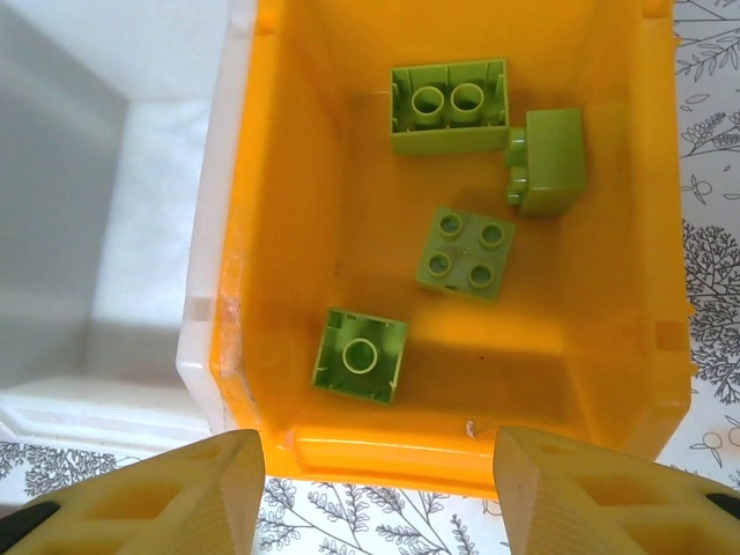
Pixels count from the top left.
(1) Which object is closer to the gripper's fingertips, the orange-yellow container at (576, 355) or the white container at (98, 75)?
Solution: the orange-yellow container
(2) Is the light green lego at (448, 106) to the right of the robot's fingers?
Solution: yes
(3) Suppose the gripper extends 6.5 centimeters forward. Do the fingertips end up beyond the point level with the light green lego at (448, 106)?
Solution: no
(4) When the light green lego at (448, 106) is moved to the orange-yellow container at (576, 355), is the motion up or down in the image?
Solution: down
